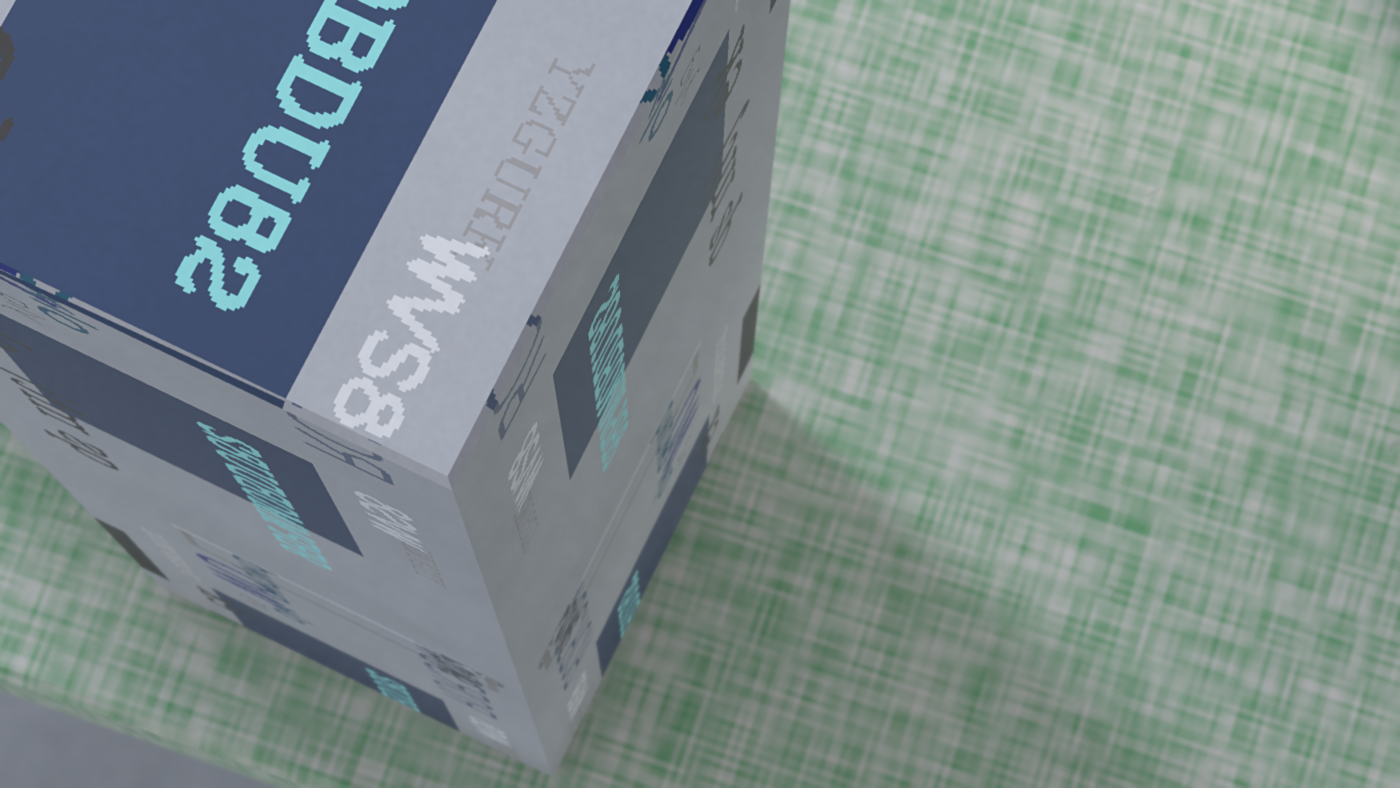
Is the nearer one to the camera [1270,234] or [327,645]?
[327,645]

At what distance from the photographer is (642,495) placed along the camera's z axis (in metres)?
0.406

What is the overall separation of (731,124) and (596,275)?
0.159ft

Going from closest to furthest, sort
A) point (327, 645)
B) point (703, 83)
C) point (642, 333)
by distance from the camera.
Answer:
point (703, 83) < point (642, 333) < point (327, 645)

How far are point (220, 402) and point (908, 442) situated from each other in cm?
22.8

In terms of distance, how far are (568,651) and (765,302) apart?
0.101 meters

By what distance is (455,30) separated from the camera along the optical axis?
0.864 ft

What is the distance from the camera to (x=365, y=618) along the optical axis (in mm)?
380

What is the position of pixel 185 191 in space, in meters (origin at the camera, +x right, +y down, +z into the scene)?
(-0.044, -0.017, 0.260)

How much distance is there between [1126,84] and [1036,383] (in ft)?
0.175

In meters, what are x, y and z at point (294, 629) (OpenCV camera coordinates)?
(-0.059, 0.034, 0.439)

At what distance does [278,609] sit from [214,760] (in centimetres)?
7.4

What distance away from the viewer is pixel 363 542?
1.026 ft

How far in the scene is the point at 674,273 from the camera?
13.06 inches

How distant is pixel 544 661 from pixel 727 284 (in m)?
0.054

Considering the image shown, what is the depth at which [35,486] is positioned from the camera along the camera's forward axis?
0.480 m

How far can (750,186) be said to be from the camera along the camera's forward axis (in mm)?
364

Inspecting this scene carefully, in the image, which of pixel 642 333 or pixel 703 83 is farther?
pixel 642 333

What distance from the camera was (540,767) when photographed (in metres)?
0.463

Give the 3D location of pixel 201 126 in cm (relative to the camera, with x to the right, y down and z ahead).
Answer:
(-4.3, -2.3, 26.1)

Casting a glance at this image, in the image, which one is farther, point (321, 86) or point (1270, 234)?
point (1270, 234)

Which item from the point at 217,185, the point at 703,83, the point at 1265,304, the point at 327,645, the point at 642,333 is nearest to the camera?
the point at 217,185

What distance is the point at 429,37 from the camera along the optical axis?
0.263 meters
